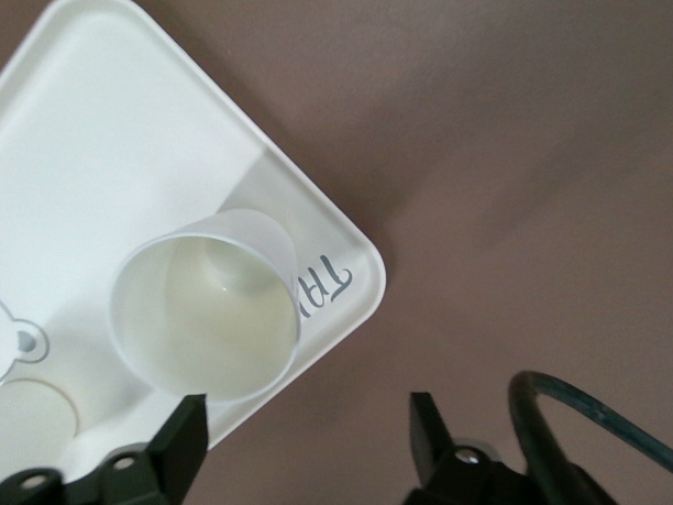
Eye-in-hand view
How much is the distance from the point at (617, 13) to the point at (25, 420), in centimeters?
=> 38.8 cm
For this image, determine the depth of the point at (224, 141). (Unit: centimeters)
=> 22.2 cm
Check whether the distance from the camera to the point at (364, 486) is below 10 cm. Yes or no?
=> no
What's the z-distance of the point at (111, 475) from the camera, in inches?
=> 4.1 in
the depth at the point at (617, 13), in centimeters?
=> 20.4 cm
